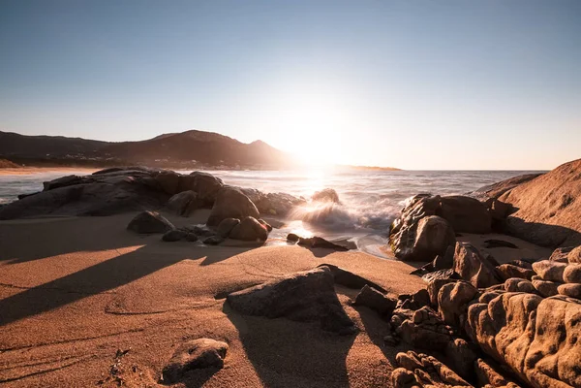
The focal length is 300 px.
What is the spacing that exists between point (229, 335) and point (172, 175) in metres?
9.36

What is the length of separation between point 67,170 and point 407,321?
46.5m

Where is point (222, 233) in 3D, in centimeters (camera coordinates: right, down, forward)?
(-142, 82, 635)

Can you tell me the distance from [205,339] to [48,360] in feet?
3.39

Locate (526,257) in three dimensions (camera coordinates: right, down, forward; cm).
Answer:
(380, 102, 491)

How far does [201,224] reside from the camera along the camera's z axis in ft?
25.3

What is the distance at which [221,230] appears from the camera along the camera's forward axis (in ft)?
21.1

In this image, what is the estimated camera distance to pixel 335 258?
4988mm

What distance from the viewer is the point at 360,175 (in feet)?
142

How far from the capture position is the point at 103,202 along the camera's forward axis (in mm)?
8594

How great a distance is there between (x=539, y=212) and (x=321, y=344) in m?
6.02

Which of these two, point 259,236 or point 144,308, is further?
point 259,236

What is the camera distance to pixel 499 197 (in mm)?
8203

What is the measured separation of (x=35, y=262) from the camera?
4125mm

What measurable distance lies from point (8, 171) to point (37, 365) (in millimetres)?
40979

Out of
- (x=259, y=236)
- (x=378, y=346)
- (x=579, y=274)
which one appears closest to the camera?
(x=579, y=274)

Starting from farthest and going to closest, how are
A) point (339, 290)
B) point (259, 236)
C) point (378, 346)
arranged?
point (259, 236) > point (339, 290) > point (378, 346)

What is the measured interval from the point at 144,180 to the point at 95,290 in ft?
25.7

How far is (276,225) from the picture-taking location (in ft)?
27.9

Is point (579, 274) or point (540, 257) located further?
point (540, 257)

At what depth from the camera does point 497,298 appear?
206 cm

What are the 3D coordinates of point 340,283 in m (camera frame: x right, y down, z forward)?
(0.59, 1.05, 3.58)

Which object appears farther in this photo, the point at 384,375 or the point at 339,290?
the point at 339,290
